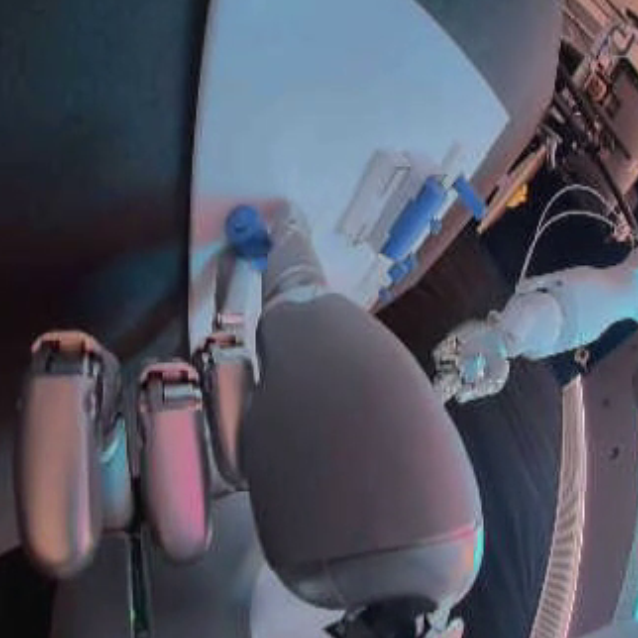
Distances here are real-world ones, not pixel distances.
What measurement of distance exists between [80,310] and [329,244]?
15.6 cm

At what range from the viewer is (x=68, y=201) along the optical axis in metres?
0.051

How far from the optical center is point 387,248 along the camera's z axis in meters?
0.205

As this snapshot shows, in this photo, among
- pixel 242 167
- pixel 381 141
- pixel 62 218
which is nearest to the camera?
pixel 62 218

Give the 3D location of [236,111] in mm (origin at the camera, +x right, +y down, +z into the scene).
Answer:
(-24, -53, 72)

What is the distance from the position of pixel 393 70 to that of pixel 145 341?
166 millimetres

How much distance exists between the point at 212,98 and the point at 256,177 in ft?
0.119

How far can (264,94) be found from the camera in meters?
0.075

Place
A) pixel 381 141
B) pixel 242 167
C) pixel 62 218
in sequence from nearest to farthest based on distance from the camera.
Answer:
pixel 62 218
pixel 242 167
pixel 381 141

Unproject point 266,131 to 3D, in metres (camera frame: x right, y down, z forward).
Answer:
(-0.017, -0.054, 0.086)

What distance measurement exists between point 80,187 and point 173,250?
0.046 metres

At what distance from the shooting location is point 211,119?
68mm

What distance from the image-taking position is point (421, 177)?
16.2cm

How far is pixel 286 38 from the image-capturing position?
6.5 centimetres

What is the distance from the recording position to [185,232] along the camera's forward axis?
0.095m

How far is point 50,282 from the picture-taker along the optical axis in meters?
0.060

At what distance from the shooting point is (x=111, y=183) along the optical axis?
0.194 feet

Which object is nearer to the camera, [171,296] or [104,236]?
[104,236]

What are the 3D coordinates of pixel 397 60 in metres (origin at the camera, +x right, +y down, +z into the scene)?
(0.040, -0.095, 0.101)

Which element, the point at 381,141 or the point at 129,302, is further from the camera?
the point at 381,141

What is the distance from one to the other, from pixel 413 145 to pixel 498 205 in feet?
5.540

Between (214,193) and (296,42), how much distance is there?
5.1 centimetres

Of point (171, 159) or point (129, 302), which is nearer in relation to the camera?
point (171, 159)
